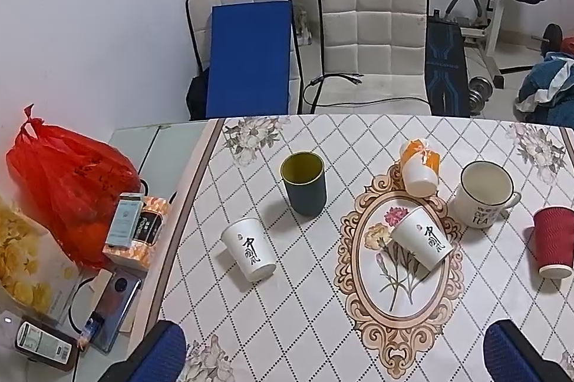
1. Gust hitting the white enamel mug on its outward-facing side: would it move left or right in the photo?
left
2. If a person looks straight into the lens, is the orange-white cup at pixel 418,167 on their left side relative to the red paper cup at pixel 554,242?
no
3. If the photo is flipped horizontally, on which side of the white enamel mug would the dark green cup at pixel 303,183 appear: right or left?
right
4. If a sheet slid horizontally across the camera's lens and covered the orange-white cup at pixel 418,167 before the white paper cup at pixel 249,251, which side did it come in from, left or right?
right
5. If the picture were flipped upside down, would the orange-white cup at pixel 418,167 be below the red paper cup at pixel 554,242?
yes
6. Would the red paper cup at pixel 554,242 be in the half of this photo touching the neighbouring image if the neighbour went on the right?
yes
